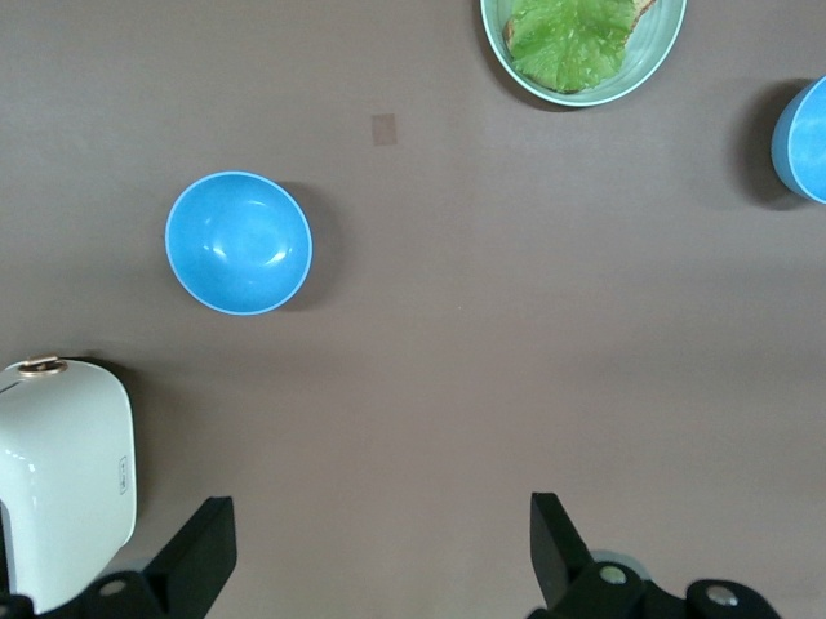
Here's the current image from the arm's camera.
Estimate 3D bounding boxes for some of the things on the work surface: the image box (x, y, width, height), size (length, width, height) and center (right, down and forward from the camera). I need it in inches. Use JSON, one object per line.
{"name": "blue bowl", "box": [165, 172, 147, 143], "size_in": [5.3, 5.1, 2.0], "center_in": [-6.6, -2.6, 19.8]}

